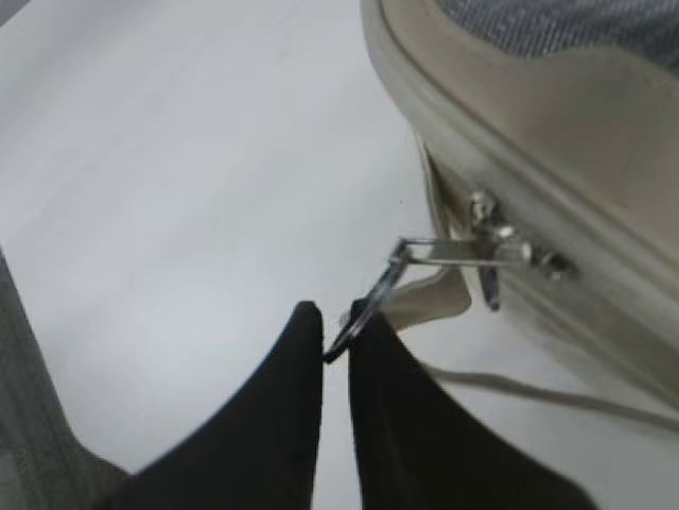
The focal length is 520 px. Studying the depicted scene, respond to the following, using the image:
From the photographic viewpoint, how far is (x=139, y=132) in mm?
316

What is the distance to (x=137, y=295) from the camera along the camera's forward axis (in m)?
0.277

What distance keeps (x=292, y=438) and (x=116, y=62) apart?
0.338 metres

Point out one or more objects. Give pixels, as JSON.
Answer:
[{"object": "zipper", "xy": [509, 250]}]

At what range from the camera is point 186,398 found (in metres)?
0.247

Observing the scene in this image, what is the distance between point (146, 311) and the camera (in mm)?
272

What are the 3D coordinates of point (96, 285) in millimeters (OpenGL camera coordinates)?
(-135, -27, -288)

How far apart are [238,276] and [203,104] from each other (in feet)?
0.365

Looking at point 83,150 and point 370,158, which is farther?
point 83,150

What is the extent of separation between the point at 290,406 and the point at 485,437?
28 mm

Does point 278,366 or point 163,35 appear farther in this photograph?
point 163,35

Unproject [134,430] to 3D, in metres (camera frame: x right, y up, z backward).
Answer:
(-0.099, -0.093, -0.251)

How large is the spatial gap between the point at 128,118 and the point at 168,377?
16.3 centimetres

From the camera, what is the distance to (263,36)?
1.010ft

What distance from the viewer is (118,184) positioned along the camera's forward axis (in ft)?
1.007

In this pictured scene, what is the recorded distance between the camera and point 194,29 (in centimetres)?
32.9

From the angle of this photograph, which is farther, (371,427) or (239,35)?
(239,35)

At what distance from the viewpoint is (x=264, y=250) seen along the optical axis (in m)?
0.260
